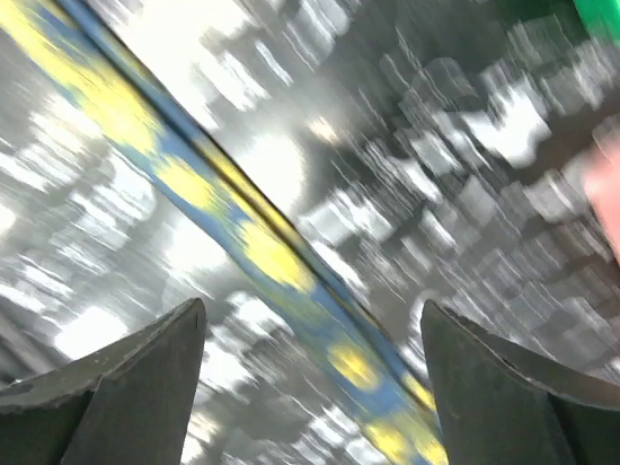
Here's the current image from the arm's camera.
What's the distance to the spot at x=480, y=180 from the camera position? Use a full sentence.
The depth of the spot at x=480, y=180 is 0.271m.
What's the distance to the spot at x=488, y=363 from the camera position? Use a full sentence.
The depth of the spot at x=488, y=363 is 0.090m.
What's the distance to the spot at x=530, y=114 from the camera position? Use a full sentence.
The depth of the spot at x=530, y=114 is 0.259m.
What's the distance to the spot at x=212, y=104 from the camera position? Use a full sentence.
The depth of the spot at x=212, y=104 is 0.276m.
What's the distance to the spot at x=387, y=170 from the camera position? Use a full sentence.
The depth of the spot at x=387, y=170 is 0.276m.
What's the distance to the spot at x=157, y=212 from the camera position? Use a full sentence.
The depth of the spot at x=157, y=212 is 0.298m.
